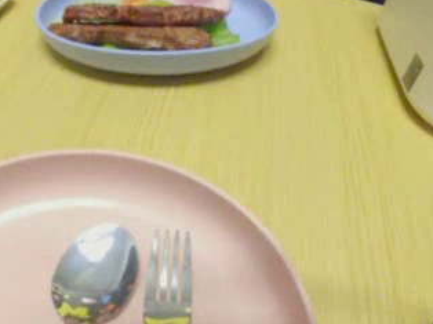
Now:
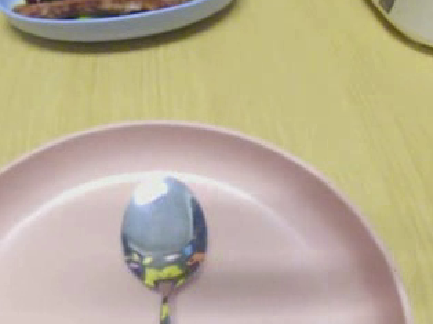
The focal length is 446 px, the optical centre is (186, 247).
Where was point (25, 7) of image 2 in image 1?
[60, 26]
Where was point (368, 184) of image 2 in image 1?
[330, 256]
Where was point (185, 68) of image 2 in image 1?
[189, 113]
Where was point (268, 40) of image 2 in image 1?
[280, 99]
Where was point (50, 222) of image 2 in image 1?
[8, 232]
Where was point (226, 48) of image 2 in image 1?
[234, 100]
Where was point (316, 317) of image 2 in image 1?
out of view
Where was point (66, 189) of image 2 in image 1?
[32, 205]
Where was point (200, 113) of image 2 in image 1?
[186, 159]
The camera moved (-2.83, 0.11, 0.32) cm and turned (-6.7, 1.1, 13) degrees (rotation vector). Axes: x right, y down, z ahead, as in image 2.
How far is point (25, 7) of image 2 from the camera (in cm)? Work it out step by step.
Match in image 1: (60, 26)
Lens distortion: too large to triangulate
Estimated depth ≈ 25.1 cm
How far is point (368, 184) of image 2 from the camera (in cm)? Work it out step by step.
Match in image 1: (330, 256)
Lens distortion: too large to triangulate
Estimated depth ≈ 21.1 cm
